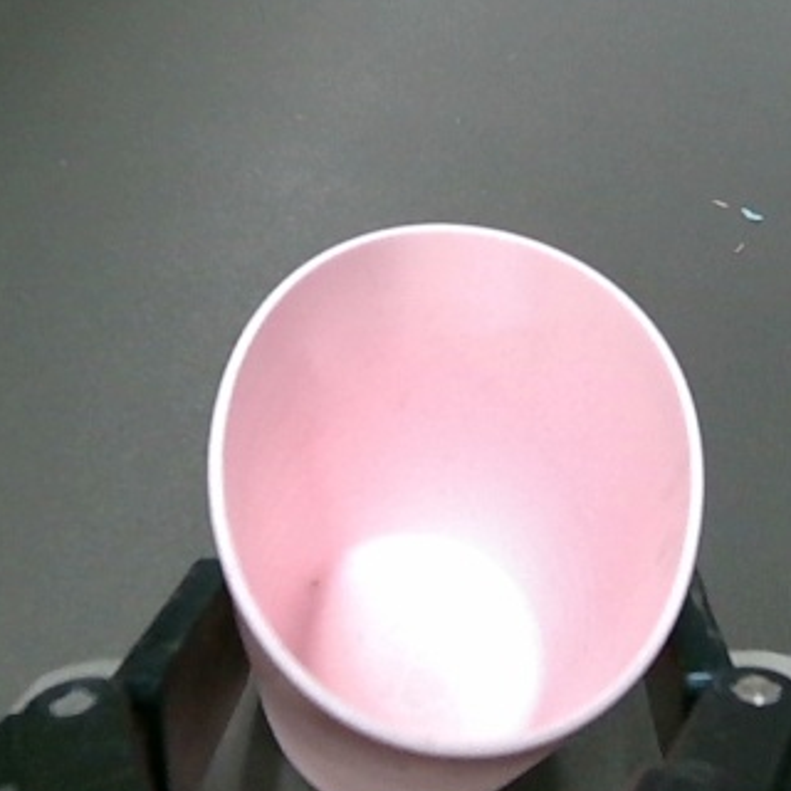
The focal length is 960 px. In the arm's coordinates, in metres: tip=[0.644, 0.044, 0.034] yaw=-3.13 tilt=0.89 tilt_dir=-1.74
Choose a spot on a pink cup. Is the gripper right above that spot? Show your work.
Pink cup: at (458, 453)
Where the gripper would land: (431, 687)
Offset right in the image ≈ -0.001 m
Offset up in the image ≈ 0.033 m
Image right, in the arm's axes = (cos(yaw), sin(yaw)) = (cos(-3.13), sin(-3.13)) = (-1.000, -0.012)
Image up, in the arm's axes = (-sin(yaw), cos(yaw)) = (0.012, -1.000)
Move = offset right × image right + offset up × image up = -0.001 × (-1.000, -0.012) + 0.033 × (0.012, -1.000) = (0.001, -0.033) m
New position = tip + move = (0.644, 0.044) + (0.001, -0.033) = (0.645, 0.011) m
Length of the move = √(0.001² + (-0.033)²) = 0.033 m
Lined up (within 0.02 m)? 0.033 ≥ 0.02, so no
